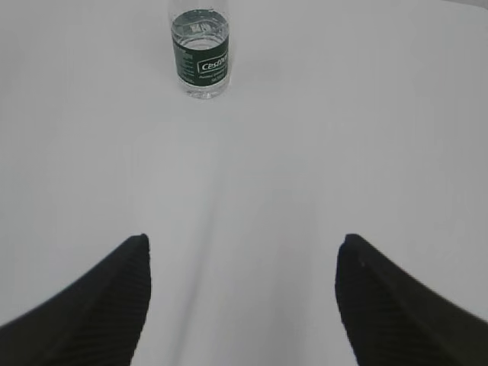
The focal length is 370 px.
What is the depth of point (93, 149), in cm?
40.4
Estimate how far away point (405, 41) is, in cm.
51.8
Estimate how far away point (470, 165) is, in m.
0.422
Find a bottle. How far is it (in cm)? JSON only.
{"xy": [200, 56], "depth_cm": 38.6}
